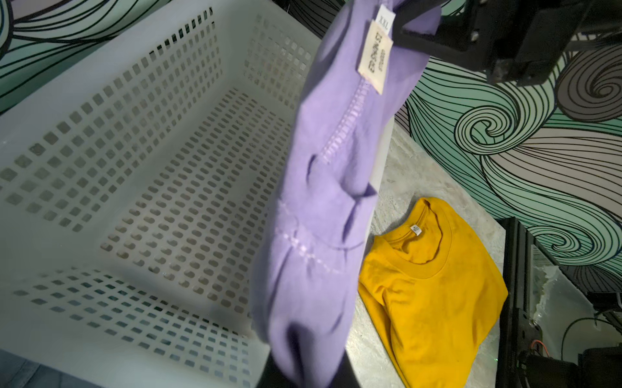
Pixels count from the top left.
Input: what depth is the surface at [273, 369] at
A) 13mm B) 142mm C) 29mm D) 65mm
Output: D
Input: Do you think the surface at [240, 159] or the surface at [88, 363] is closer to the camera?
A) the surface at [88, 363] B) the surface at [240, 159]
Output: A
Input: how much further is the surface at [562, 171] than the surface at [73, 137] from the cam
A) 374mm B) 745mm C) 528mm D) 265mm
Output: D
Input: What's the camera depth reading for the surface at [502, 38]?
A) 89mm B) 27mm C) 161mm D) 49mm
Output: C
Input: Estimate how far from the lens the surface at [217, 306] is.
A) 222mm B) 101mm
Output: A
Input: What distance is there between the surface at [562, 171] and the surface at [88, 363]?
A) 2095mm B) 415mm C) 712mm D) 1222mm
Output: C
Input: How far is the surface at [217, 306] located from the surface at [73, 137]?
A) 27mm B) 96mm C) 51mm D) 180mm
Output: D
